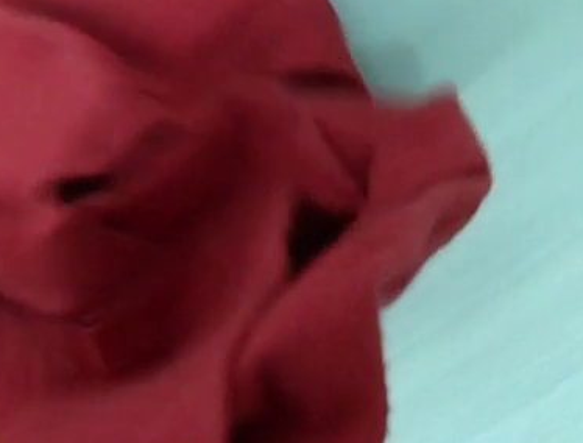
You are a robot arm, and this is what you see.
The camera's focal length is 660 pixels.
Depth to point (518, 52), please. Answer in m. 0.195 m.
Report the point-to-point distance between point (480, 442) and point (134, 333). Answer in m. 0.124 m.
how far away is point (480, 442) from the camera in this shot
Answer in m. 0.201 m.
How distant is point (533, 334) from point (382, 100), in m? 0.088 m.
